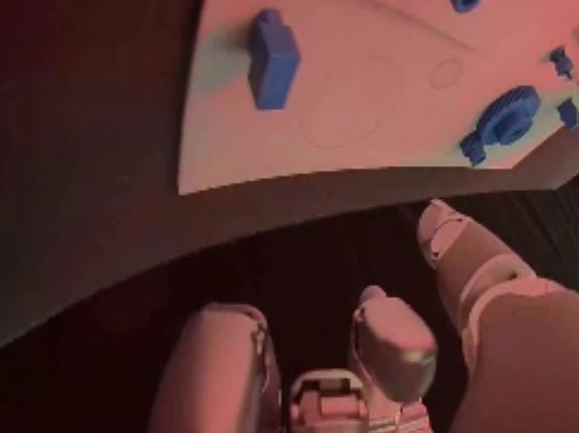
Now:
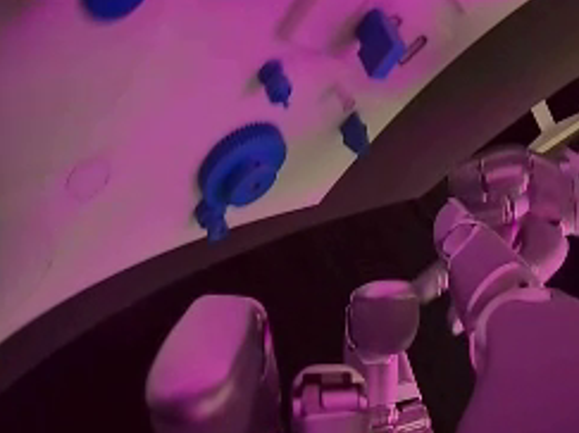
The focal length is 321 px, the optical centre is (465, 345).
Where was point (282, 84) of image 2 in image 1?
[568, 64]
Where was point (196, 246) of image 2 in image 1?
[432, 176]
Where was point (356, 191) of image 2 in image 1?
[530, 170]
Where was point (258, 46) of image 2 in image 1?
[561, 36]
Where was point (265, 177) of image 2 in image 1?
[524, 127]
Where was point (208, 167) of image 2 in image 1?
[495, 109]
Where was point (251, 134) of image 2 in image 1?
[529, 93]
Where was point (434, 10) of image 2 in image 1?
out of view
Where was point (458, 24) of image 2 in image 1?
out of view
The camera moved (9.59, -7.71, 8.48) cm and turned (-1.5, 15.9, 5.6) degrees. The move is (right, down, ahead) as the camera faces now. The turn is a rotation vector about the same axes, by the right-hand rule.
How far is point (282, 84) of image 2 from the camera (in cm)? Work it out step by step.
Same point in image 1: (568, 64)
Lens distortion: too large to triangulate
Depth ≈ 12.6 cm
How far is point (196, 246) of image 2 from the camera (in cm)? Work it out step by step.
Same point in image 1: (432, 176)
Lens distortion: too large to triangulate
Depth ≈ 21.7 cm
